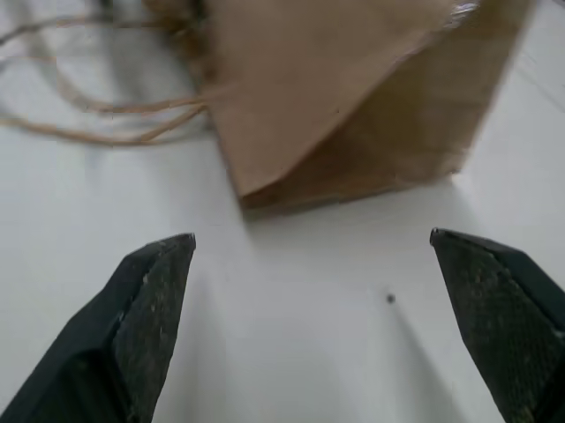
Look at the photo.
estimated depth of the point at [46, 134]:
16 cm
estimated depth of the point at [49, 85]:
17 cm
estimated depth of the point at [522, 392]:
6 cm
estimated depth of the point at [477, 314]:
8 cm
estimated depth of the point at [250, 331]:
12 cm
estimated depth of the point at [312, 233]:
15 cm
